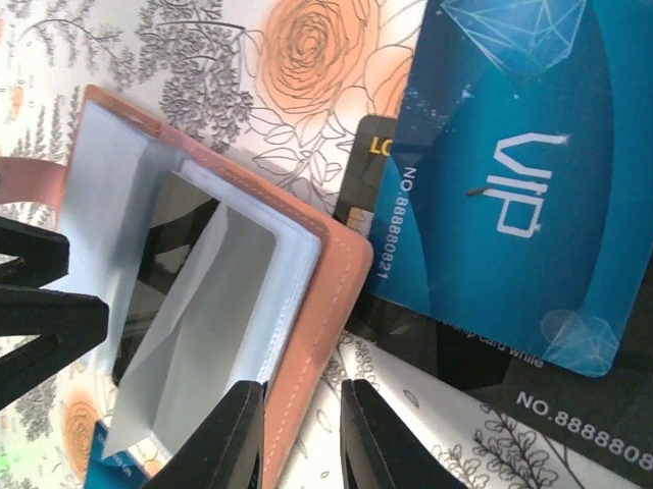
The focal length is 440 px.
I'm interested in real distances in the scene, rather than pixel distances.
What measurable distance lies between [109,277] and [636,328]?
159 millimetres

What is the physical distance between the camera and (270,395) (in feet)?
0.384

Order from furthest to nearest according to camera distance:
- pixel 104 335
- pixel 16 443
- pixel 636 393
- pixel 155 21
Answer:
pixel 16 443, pixel 155 21, pixel 104 335, pixel 636 393

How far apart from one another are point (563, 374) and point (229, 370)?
84mm

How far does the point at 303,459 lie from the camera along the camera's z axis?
0.121 m

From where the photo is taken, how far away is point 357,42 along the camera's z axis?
4.47 inches

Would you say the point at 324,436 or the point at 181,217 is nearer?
the point at 324,436

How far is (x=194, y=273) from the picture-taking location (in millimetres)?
135

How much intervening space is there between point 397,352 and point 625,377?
4.4 centimetres

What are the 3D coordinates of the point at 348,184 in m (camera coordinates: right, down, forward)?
(0.005, -0.015, 0.114)

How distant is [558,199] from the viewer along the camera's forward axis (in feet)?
0.283

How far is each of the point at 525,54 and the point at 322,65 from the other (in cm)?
5.1

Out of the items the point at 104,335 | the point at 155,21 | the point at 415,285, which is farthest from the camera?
the point at 155,21

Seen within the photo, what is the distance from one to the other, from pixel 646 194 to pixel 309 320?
73 millimetres

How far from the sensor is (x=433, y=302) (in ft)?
0.328

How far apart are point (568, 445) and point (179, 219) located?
12.0 centimetres

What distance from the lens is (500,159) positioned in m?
0.092

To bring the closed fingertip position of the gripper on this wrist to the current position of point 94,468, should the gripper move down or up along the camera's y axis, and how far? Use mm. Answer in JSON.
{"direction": "down", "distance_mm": 65}

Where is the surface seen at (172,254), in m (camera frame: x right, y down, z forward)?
(-0.051, 0.003, 0.143)

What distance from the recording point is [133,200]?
0.152m

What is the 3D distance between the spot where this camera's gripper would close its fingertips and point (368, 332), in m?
0.025

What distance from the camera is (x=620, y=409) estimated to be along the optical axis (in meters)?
0.081

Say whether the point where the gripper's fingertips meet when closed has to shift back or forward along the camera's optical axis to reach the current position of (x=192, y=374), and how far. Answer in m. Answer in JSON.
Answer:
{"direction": "forward", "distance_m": 0.038}

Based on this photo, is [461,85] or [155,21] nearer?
[461,85]

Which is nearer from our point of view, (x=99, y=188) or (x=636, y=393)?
(x=636, y=393)

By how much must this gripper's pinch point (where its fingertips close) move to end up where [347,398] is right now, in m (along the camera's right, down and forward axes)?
(0.008, -0.005, -0.010)

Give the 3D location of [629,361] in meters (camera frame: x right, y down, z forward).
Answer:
(0.054, 0.021, 0.080)
